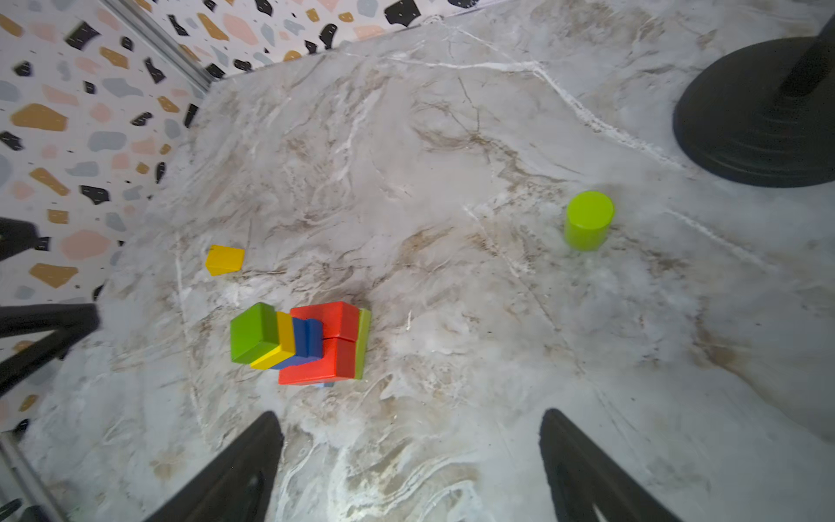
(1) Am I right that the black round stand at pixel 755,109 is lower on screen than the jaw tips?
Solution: Nope.
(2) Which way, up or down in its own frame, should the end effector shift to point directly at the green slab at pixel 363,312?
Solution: In the gripper's own frame, the vertical direction toward the green slab at pixel 363,312 is down.
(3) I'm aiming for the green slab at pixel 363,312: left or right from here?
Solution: For the green slab at pixel 363,312, it's left.
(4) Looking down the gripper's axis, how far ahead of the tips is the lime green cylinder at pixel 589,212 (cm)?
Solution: 13.7 centimeters along the approach axis.
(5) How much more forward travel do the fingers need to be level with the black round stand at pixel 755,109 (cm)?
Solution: Roughly 16.5 centimeters.
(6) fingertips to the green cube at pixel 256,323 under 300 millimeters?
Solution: yep
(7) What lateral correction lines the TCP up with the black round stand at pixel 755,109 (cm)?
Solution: 24.7 centimeters to the right, roughly.
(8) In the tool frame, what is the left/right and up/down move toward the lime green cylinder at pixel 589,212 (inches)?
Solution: It's 5.1 inches to the right and 0.8 inches up.
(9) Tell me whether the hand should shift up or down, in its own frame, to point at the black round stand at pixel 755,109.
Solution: In gripper coordinates, pointing straight at the black round stand at pixel 755,109 requires the gripper to move up.
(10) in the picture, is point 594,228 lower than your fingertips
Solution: Nope.
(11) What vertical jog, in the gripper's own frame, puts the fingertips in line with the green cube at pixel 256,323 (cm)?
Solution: The up/down move of the end effector in its own frame that lines it up with the green cube at pixel 256,323 is 4.1 centimeters down.
